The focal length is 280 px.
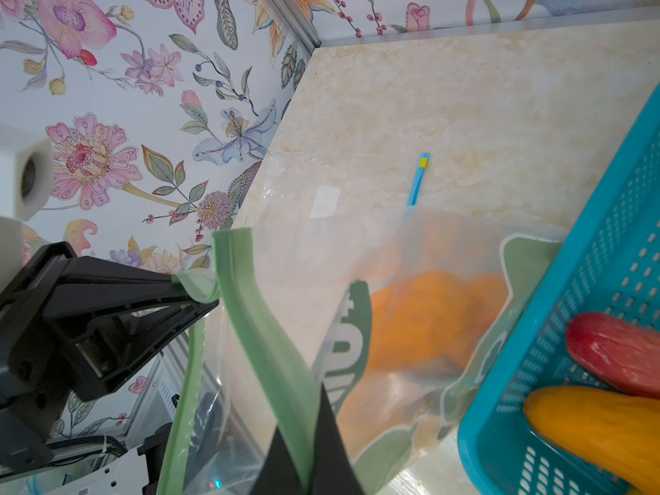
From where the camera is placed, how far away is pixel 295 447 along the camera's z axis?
6.6 cm

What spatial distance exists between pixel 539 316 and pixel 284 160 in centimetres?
50.3

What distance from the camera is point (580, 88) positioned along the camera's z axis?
34.2 cm

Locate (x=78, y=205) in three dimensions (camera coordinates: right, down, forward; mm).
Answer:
(-455, -70, 464)

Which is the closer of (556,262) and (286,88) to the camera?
(556,262)

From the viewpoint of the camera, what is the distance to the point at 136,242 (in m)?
0.555

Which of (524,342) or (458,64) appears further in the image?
(458,64)

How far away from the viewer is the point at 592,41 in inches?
13.62

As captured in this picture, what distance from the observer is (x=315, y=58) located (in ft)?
2.033

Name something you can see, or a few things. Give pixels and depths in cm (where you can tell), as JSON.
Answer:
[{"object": "mango", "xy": [430, 317]}, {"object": "blue zipper", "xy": [417, 180], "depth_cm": 41.5}]

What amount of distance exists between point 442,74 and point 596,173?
0.798 ft

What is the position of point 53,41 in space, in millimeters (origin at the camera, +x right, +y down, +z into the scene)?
(-409, -284, 369)

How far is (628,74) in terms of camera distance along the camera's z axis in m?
0.322

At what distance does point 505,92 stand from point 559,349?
303mm

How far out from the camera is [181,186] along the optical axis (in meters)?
0.579

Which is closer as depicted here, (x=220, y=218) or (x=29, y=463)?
(x=29, y=463)

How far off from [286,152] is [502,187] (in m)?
0.408

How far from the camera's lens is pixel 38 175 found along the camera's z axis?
11.5 cm
